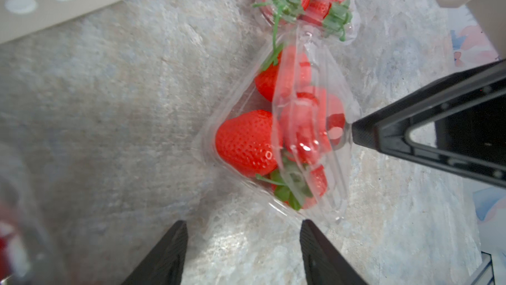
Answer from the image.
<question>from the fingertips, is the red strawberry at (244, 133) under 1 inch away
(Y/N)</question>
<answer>N</answer>
